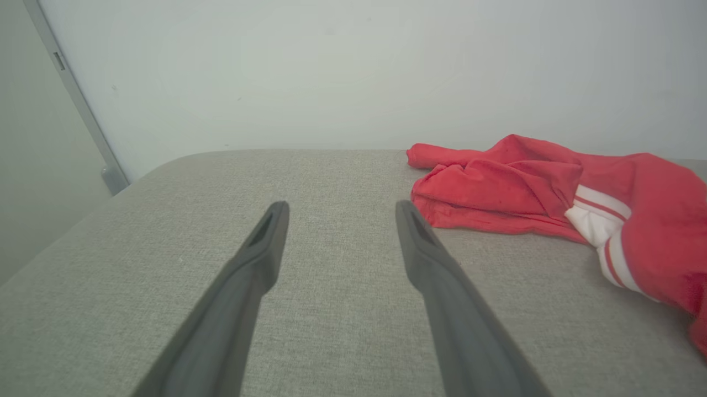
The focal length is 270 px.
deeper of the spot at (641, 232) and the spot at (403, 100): spot at (403, 100)
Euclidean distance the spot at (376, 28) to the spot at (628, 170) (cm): 43.0
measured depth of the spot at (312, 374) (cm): 16.4
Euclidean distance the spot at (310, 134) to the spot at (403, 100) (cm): 21.8
